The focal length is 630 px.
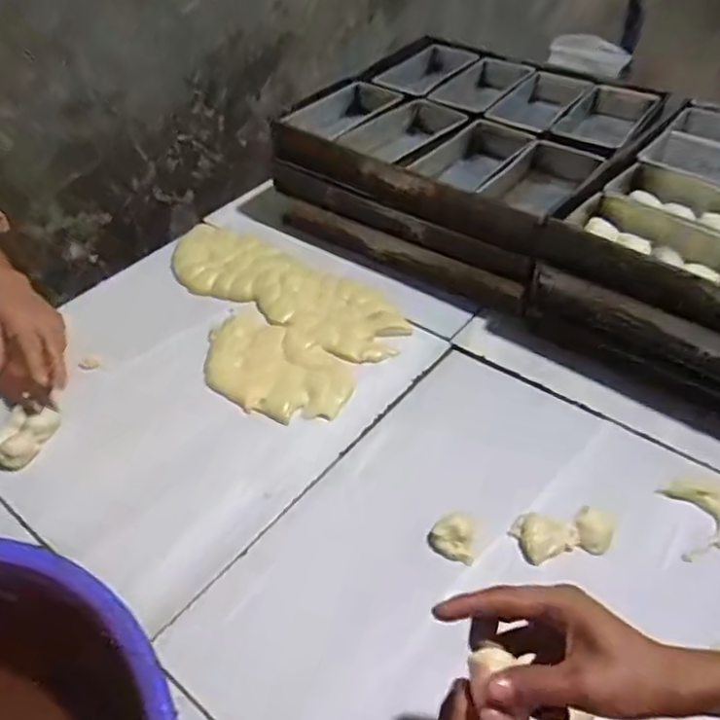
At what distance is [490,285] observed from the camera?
0.878 metres

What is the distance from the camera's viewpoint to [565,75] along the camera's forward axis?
1.120 meters

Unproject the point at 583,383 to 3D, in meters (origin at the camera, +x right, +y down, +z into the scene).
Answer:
(0.278, 0.030, 0.785)

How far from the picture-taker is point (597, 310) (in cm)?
77.4

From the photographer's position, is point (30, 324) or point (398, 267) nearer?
point (30, 324)

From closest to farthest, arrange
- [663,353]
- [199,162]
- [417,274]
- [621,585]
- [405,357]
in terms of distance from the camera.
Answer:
[621,585]
[663,353]
[405,357]
[417,274]
[199,162]

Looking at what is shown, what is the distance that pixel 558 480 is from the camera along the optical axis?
2.596 ft

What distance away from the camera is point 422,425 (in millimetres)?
813

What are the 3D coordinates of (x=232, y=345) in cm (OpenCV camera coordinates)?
(-17.0, -1.9, 84.1)

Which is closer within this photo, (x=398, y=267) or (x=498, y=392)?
(x=498, y=392)

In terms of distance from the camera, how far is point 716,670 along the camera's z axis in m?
0.371

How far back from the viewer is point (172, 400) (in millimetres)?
845

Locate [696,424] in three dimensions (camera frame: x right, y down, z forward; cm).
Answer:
(39.7, 7.6, 74.6)

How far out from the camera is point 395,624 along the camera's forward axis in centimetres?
84.2

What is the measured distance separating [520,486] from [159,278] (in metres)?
0.591

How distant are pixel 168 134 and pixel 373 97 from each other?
0.539 metres

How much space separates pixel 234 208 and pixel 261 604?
2.186 ft

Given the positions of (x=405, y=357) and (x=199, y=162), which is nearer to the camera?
(x=405, y=357)

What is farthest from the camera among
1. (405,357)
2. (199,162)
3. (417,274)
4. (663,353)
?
(199,162)

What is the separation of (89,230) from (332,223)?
63.5cm

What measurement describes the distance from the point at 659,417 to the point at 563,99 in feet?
2.228

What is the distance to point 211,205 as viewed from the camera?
1575 mm

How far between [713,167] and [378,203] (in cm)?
49.0
